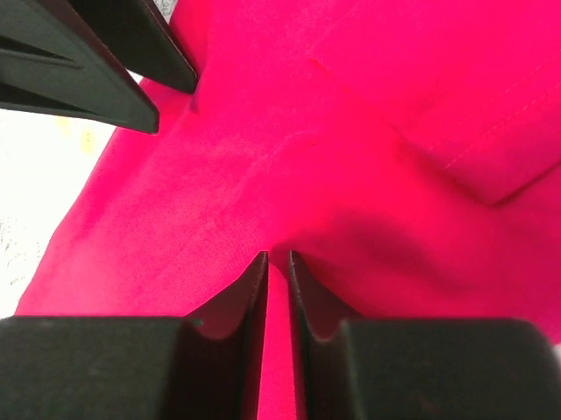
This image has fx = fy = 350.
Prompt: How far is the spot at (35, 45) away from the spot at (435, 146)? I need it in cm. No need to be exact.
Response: ~15 centimeters

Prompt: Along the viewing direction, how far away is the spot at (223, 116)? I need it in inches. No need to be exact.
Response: ~7 inches

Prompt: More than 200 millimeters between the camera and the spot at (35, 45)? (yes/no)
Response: no

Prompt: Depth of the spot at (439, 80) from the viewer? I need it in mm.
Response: ~109 millimeters

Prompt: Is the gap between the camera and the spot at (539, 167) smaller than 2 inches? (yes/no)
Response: no

